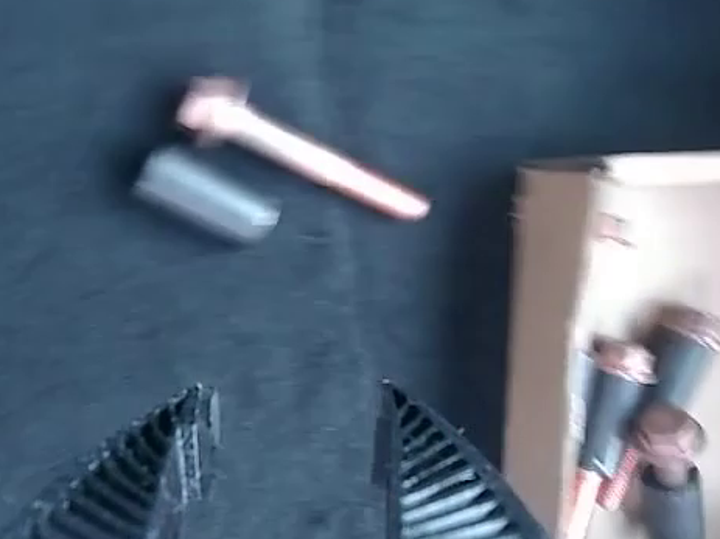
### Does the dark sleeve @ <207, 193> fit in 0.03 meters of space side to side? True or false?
true

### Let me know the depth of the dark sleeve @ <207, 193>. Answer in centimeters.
Around 19.5 centimeters.

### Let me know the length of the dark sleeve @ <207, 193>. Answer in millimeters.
I'd say 40 millimeters.

